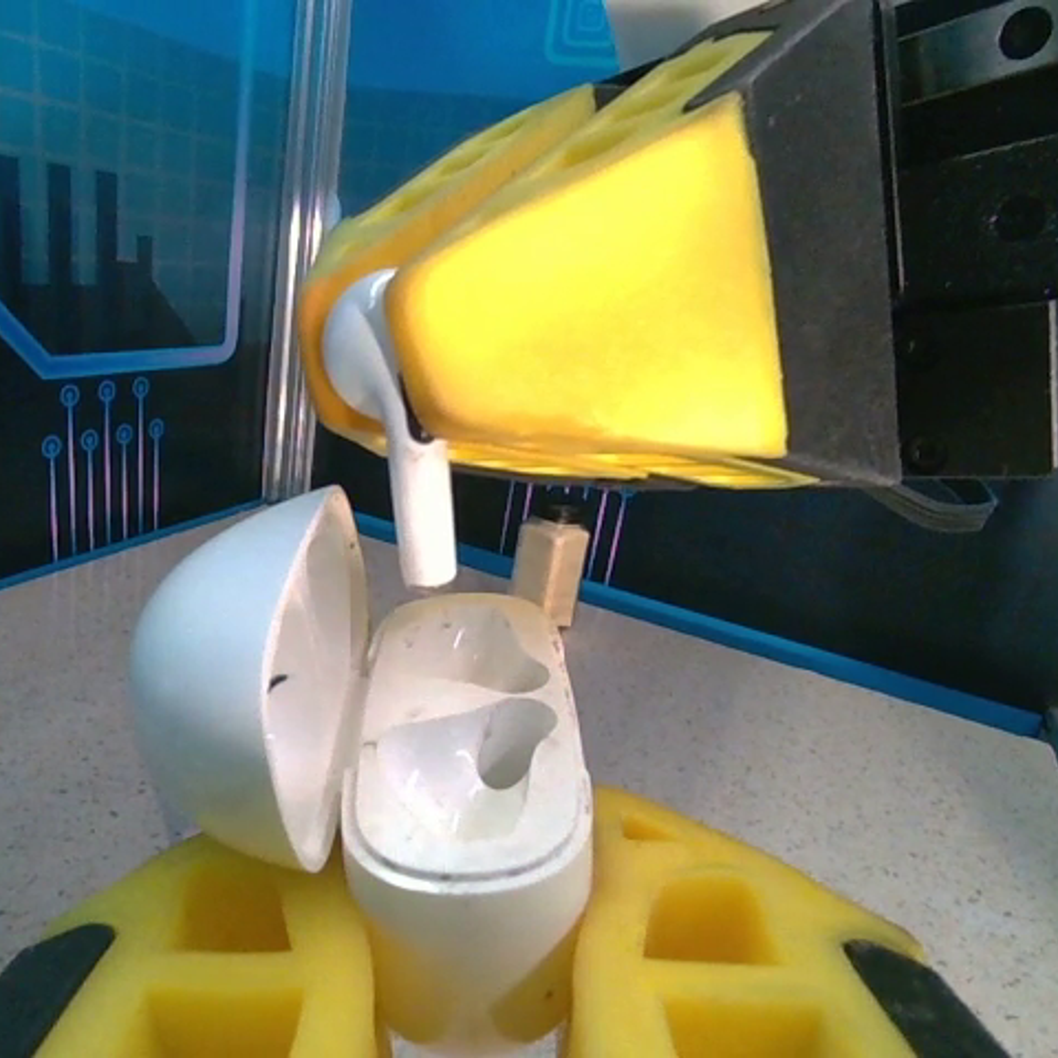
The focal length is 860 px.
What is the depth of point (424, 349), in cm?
7.8
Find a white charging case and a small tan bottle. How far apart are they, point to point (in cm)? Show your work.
White charging case: pixel (428, 743), depth ≈ 7.2 cm
Small tan bottle: pixel (549, 552), depth ≈ 63.9 cm
Difference in the image plane ≈ 6.6 cm
Depth difference = 63.9 - 7.2 = 56.7 cm
Distance = sqrt(difference in the image plane^2 + depth difference^2) = sqrt(6.6^2 + 56.7^2) = 57.1 cm
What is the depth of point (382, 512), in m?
0.913
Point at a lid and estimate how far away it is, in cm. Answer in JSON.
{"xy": [252, 638], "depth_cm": 6.2}
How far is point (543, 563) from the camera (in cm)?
64.6
